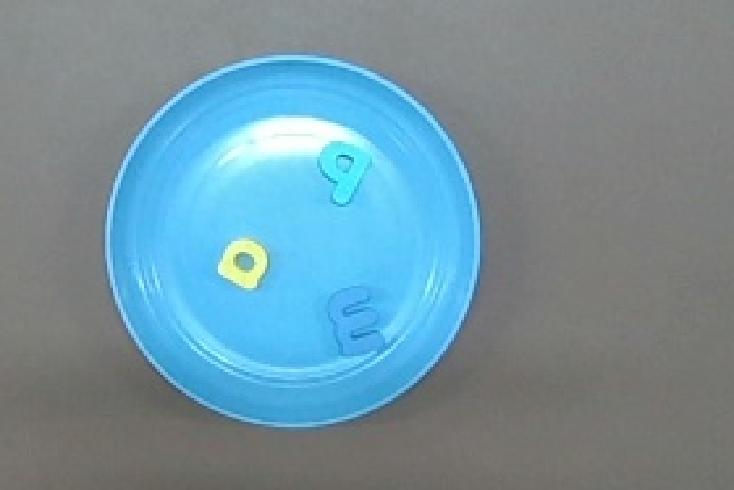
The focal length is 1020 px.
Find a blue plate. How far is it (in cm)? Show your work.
Pixel: (297, 210)
Edge pixels: (106, 241), (478, 241)
Span in the image = 478 - 106 = 372 px
Actual span ≈ 19.9 cm
Distance from the camera = focal length · actual span / span in the image = 1020 · 19.9 / 372 = 54.6 cm
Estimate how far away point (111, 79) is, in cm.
55.3
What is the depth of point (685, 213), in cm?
56.1
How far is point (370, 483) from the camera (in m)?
0.584
